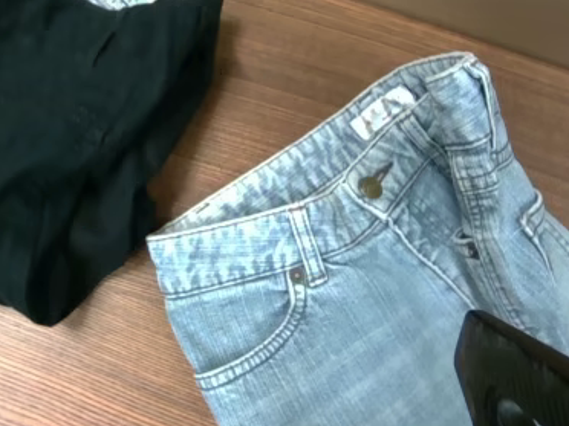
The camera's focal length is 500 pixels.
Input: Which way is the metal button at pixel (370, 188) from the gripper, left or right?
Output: Right.
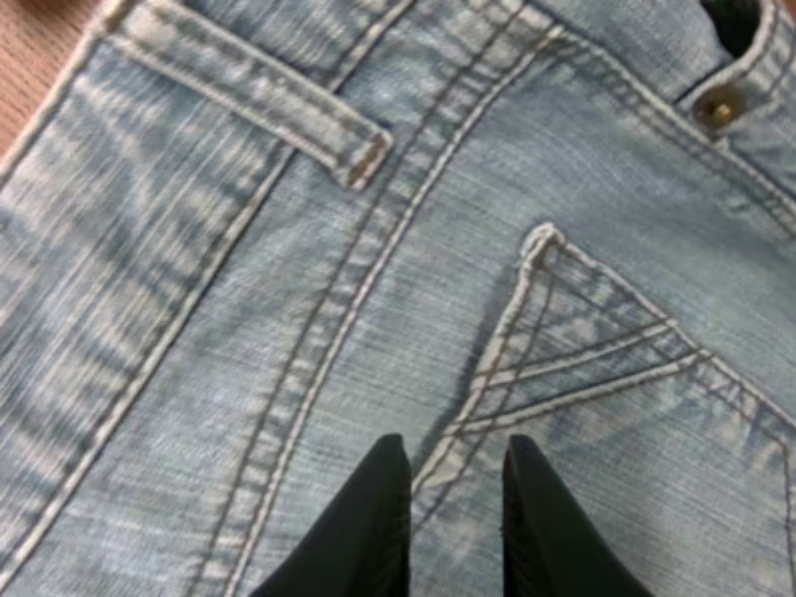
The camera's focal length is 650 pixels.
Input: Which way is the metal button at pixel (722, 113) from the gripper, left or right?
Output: Right.
